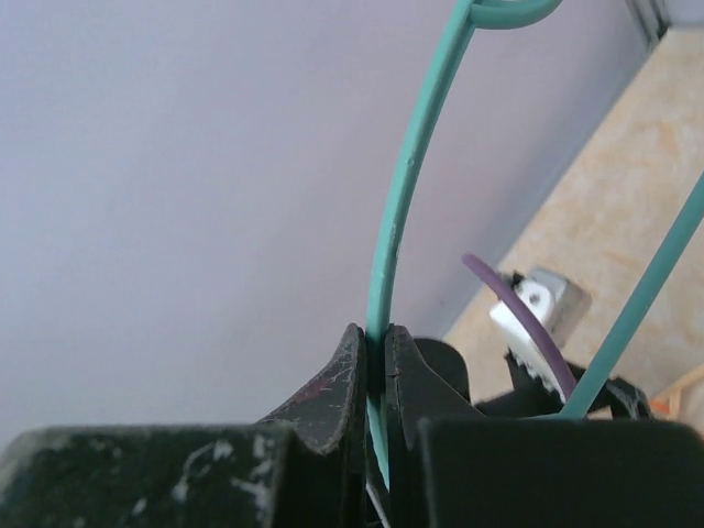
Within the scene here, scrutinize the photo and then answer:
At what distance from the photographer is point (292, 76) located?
49.4 centimetres

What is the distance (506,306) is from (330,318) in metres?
0.376

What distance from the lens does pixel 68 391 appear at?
53.2 centimetres

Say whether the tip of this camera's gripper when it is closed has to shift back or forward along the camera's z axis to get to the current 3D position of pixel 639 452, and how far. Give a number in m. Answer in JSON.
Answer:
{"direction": "back", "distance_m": 0.118}

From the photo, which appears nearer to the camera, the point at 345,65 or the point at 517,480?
the point at 517,480

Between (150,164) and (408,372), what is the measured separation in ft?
1.452

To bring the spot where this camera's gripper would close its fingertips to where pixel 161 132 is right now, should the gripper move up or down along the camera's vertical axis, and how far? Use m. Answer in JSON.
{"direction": "up", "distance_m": 0.146}

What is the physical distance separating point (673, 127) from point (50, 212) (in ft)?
2.275

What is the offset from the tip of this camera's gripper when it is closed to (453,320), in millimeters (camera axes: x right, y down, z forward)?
(142, 63, 549)

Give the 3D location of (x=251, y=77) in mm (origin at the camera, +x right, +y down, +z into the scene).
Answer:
(-98, -184, 479)

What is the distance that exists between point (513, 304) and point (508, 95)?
43.1 centimetres

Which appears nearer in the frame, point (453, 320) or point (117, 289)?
point (117, 289)

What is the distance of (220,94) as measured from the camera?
18.69 inches

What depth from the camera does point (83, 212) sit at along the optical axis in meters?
0.469

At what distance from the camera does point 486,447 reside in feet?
0.105

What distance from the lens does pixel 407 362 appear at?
0.107m

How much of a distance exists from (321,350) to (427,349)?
40.0 cm

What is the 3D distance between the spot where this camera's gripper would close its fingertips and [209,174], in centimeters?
40.0

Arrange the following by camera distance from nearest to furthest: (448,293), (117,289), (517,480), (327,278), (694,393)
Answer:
(517,480) → (694,393) → (117,289) → (327,278) → (448,293)

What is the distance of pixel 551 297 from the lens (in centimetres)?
26.7

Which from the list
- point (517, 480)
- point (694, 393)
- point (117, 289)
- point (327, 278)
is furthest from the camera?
point (327, 278)

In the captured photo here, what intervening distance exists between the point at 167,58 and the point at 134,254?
0.632 feet

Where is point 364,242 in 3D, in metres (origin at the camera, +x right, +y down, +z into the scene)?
(0.017, -0.027, 0.612)

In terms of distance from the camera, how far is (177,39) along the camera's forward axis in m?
0.441

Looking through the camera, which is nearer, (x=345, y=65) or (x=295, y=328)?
(x=345, y=65)

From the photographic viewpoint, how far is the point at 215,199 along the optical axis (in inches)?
20.22

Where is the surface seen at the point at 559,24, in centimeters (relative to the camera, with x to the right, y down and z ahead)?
(27.3, -31.6, 60.1)
